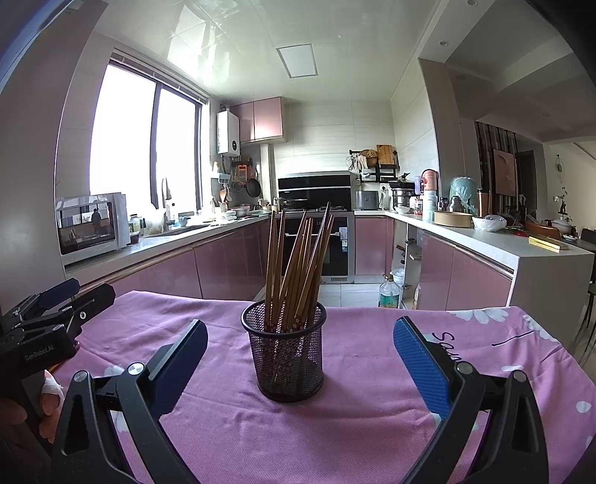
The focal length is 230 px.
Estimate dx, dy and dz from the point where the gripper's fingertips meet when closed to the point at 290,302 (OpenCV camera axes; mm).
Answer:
(-11, 16, 132)

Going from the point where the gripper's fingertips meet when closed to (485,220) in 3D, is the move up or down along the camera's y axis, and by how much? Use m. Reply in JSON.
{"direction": "up", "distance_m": 0.195}

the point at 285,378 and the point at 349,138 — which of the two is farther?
the point at 349,138

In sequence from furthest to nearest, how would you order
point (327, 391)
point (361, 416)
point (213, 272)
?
point (213, 272) → point (327, 391) → point (361, 416)

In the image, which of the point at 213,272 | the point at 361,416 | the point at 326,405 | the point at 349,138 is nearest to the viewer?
the point at 361,416

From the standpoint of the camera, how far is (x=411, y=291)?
5.414 feet

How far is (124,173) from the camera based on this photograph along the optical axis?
4.017 ft

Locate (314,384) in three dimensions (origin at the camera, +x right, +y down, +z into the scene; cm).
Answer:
(1.7, 14.2, 22.7)

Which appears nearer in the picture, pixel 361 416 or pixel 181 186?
pixel 361 416

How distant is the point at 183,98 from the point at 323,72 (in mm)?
1468

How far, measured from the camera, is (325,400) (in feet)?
0.709

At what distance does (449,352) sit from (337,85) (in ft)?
9.007

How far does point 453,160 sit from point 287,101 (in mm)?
2130

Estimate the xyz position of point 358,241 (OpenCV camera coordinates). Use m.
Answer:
(0.625, -0.171, 2.328)

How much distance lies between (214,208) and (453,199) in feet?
6.979

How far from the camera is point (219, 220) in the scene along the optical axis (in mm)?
1883

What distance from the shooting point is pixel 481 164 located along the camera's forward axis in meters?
2.351

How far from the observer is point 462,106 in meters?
1.986

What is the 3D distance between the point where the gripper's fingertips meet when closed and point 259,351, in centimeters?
11.1

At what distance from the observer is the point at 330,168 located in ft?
8.839

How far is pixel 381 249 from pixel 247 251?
4.499ft

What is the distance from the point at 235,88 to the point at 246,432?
2787mm

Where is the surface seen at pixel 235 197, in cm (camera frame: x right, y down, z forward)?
(-77.4, -73.3, 267.4)

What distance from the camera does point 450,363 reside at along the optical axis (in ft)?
0.221

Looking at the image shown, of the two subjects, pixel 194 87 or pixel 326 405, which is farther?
pixel 194 87

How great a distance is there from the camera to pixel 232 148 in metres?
2.379

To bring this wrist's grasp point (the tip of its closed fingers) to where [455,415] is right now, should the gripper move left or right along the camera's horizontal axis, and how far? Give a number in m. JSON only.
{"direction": "right", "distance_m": 0.045}
